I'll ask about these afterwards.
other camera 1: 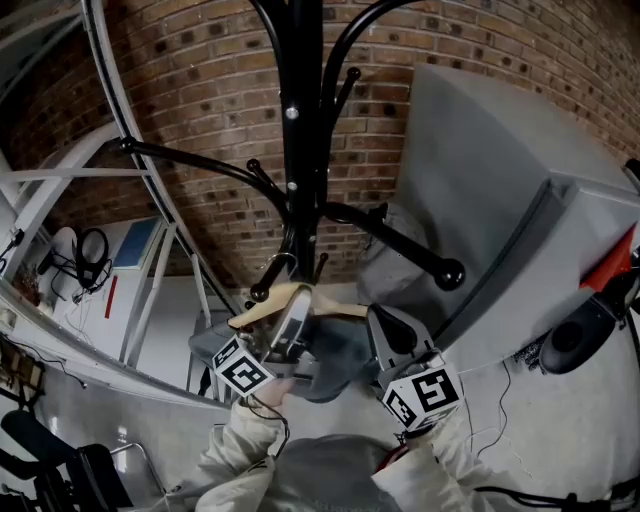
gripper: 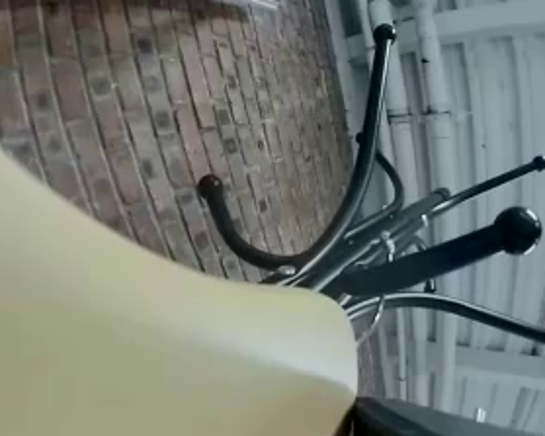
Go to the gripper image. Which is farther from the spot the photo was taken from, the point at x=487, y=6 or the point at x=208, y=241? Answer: The point at x=487, y=6
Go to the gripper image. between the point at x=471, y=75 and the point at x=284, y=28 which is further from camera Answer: The point at x=471, y=75
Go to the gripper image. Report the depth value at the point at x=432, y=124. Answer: 42.1in
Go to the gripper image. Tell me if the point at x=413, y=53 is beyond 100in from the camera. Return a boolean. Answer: False
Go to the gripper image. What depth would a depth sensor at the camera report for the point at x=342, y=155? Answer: 51.2in
